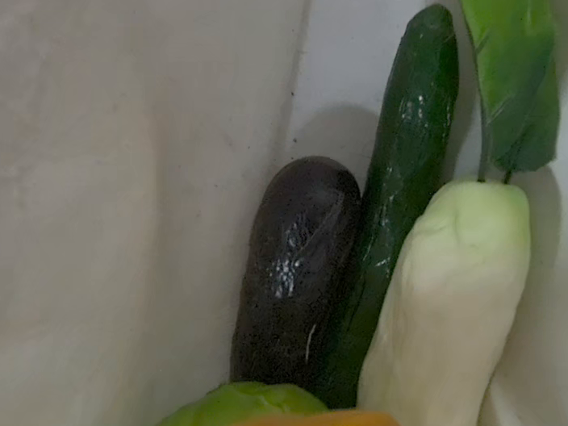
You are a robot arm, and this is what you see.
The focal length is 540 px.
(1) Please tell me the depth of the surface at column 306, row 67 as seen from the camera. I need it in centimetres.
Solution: Maybe 21.7 centimetres.
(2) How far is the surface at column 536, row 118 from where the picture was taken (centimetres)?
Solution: About 14.7 centimetres.
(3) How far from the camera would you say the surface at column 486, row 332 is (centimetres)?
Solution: The camera is 15.1 centimetres from the surface at column 486, row 332.
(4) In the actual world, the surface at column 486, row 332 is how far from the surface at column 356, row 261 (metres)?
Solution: That's roughly 0.046 metres.
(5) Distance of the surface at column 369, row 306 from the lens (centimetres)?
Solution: The surface at column 369, row 306 sits about 16.7 centimetres away.
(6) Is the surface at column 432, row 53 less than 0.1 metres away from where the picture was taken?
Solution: Nope.
